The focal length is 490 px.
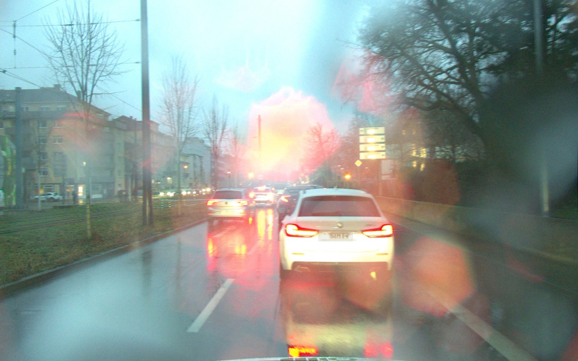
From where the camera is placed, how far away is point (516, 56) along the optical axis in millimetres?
13172

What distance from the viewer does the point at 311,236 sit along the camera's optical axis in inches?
283

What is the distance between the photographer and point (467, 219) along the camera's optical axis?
14200 mm

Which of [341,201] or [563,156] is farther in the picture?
[563,156]

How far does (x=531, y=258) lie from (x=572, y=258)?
1.51m

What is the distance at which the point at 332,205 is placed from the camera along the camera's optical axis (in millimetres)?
7158

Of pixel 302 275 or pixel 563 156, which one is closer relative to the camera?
pixel 302 275

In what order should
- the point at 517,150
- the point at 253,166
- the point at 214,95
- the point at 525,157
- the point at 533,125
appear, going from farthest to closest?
1. the point at 253,166
2. the point at 214,95
3. the point at 517,150
4. the point at 525,157
5. the point at 533,125

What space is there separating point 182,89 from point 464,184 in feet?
44.0

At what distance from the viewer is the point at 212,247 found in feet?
62.7

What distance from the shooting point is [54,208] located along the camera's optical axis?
120 feet

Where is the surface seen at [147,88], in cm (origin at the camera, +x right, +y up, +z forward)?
(-544, 315, 1807)

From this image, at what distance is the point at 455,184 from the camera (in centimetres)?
1869

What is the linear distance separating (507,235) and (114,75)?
10.9m

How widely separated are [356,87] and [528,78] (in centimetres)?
1691

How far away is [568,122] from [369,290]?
8570 millimetres

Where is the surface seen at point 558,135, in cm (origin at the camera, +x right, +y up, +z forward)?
(657, 99, 1208)

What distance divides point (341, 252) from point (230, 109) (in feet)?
88.8

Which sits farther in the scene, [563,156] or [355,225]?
[563,156]

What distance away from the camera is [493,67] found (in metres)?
13.8

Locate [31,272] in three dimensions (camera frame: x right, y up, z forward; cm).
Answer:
(-430, -148, 796)

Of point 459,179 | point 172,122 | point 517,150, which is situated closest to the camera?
point 517,150

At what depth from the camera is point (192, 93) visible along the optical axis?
2336 cm
